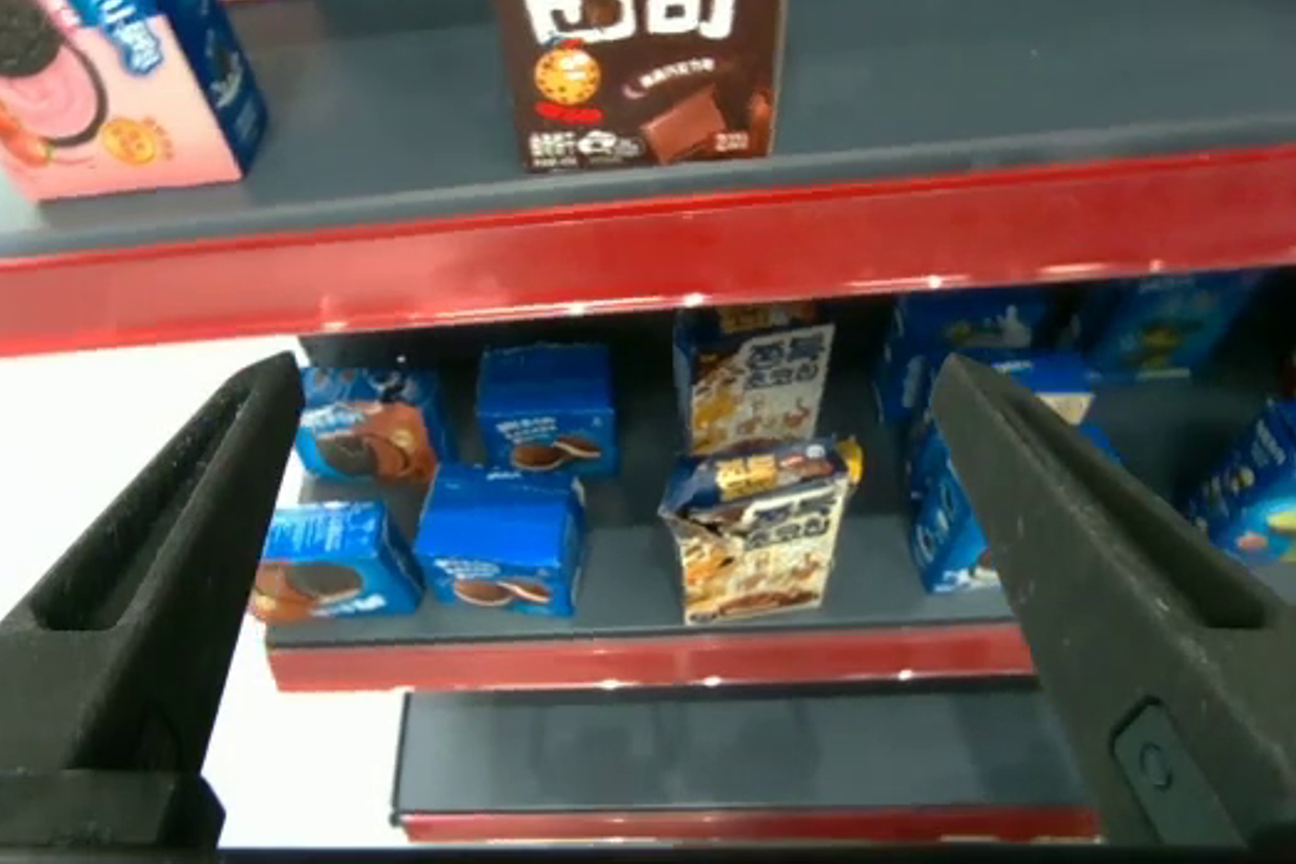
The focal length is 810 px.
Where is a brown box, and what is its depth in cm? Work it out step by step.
Pixel: (644, 63)
Edge pixels: (507, 72), (778, 72)
Apparent size = 778 - 507 = 271 px
Actual size ≈ 7.5 cm
Distance = focal length · actual size / apparent size = 810 · 7.5 / 271 = 22.4 cm
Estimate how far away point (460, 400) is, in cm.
69.7
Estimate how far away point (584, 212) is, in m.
0.240
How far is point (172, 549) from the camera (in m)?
0.088
